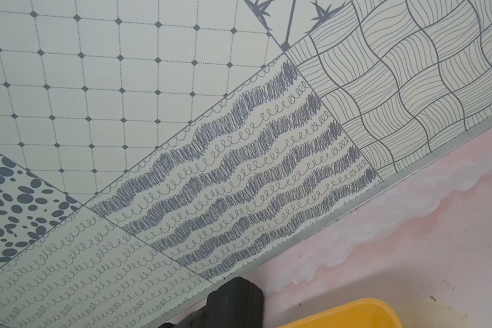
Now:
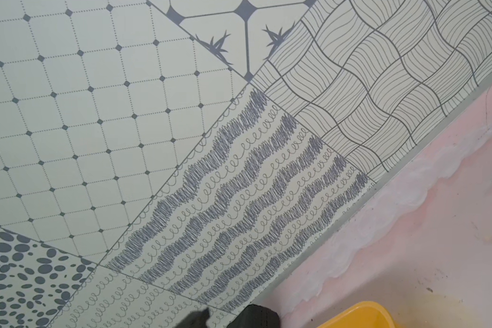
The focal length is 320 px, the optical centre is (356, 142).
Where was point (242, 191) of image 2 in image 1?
[250, 161]
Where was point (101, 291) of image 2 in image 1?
[79, 233]
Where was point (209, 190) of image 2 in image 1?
[217, 153]
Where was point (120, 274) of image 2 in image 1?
[104, 219]
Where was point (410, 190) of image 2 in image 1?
[421, 195]
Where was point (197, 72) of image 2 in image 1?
[234, 30]
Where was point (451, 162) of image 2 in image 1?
[469, 177]
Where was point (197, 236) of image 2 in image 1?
[193, 197]
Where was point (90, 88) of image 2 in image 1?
[118, 20]
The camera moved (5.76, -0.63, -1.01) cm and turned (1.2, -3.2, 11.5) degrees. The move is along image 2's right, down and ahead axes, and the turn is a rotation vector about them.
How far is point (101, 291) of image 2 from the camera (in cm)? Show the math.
Same point in image 1: (79, 233)
Lens distortion: small, but non-square pixels can throw off triangulation
Estimated depth ≈ 57.3 cm
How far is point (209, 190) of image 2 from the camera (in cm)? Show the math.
Same point in image 1: (217, 153)
Lens distortion: small
With the camera's turn undone = (217, 153) rotated by (-1.2, 3.2, -11.5) degrees = (243, 185)
Shift in x = 243 - 209 = 34 px
Pixels from centre = 243 - 356 = -113 px
Depth = (focal length · move right - pixels from centre · move ahead) / shift = (320 · 5.76 - (-113) · (-1.01)) / 34 = (1843.2 - 114.13) / 34 = 1729.07 / 34 = 50.9 cm
